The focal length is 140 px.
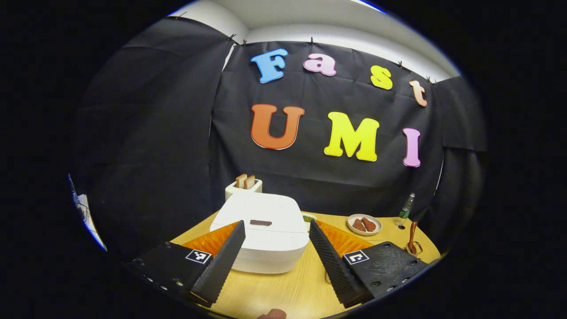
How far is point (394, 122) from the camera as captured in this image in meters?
0.653

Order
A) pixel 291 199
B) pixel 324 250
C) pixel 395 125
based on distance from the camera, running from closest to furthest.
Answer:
1. pixel 324 250
2. pixel 291 199
3. pixel 395 125

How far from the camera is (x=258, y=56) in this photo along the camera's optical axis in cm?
69.5

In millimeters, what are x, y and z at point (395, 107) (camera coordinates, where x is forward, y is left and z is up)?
(637, -738, 409)

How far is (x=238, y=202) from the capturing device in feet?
1.245

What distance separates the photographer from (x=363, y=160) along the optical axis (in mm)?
724

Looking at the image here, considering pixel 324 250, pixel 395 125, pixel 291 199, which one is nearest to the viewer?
pixel 324 250

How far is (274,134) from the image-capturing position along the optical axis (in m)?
0.776

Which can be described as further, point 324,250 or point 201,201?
point 201,201

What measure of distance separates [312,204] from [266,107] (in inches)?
27.40

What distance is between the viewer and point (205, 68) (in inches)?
22.67

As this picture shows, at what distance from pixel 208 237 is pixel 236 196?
336mm

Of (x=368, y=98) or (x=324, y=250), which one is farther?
(x=368, y=98)

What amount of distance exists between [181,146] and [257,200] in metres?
0.547

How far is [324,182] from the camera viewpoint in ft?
2.516

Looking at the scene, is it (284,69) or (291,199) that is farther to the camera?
(284,69)

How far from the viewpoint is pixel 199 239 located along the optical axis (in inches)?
3.46

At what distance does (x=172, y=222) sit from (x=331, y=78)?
54.06 inches

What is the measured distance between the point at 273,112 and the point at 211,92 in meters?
0.421

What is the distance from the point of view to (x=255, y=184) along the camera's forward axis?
609 millimetres

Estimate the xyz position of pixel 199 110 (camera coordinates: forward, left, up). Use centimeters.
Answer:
(65.4, 47.8, 33.5)

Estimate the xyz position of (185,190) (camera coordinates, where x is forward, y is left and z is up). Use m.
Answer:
(0.652, 0.555, -0.184)

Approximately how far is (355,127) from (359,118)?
0.071 m
